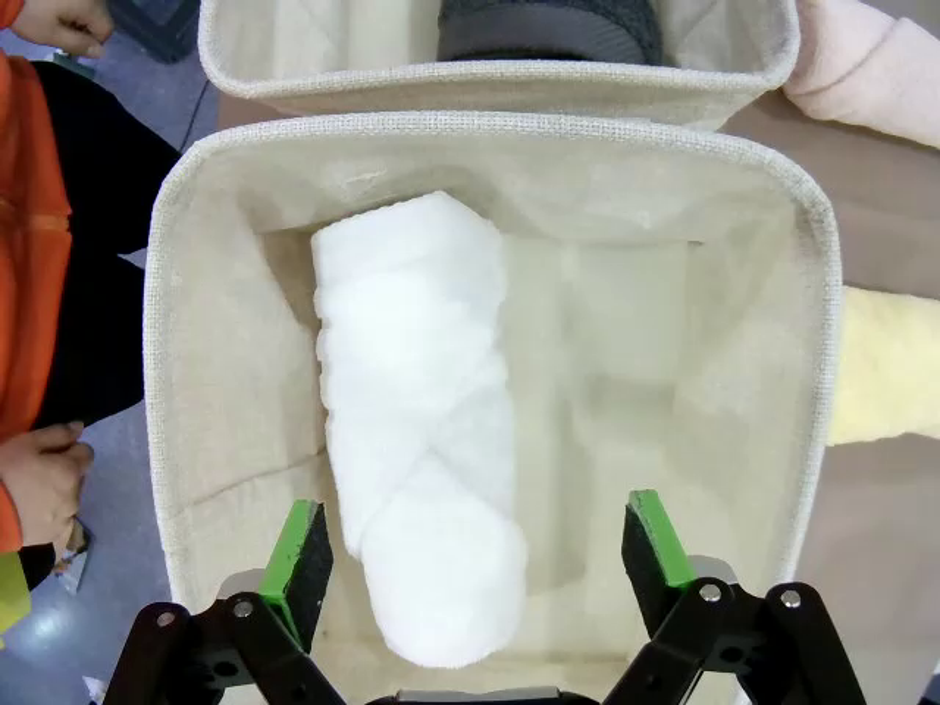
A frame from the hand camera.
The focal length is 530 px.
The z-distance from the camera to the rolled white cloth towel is 22 cm.
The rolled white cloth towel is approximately 8 cm in width.
